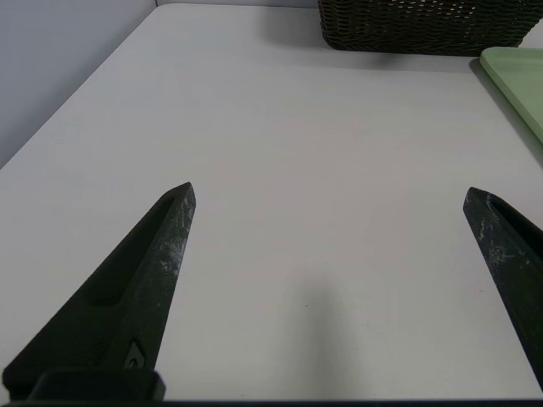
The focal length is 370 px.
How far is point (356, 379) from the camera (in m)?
0.167
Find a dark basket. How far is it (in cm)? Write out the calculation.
Pixel: (440, 27)
Edges: (322, 27), (531, 27)
Span in pixels = 531 − 322 = 209 px
True span ≈ 23.9 cm
Depth = focal length × true span ÷ span in pixels = 370 × 23.9 ÷ 209 = 42.3 cm
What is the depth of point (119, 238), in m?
0.222
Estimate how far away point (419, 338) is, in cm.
18.2
